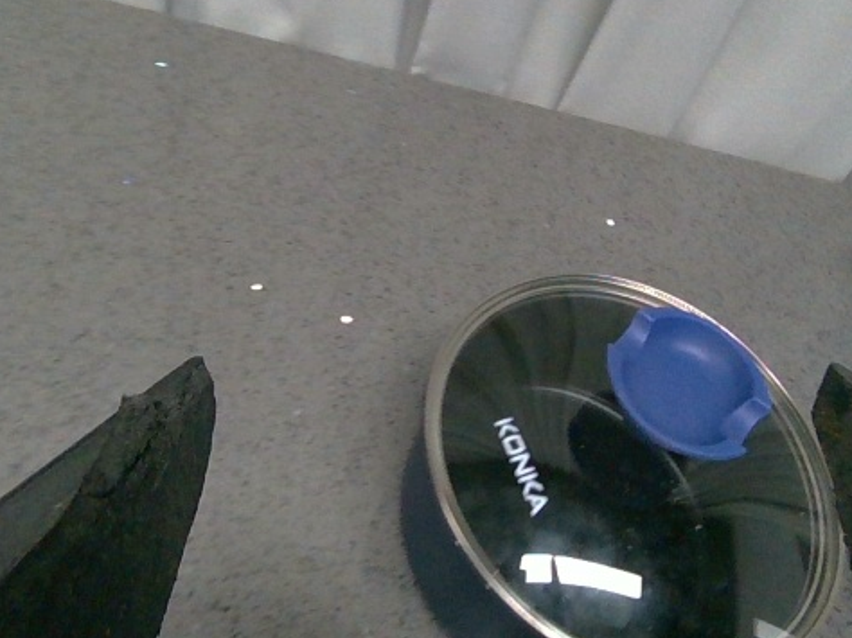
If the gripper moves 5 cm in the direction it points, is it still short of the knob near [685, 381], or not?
Yes.
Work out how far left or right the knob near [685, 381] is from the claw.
Right: 0.078 m.
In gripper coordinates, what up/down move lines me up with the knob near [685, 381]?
Down: 0.101 m.
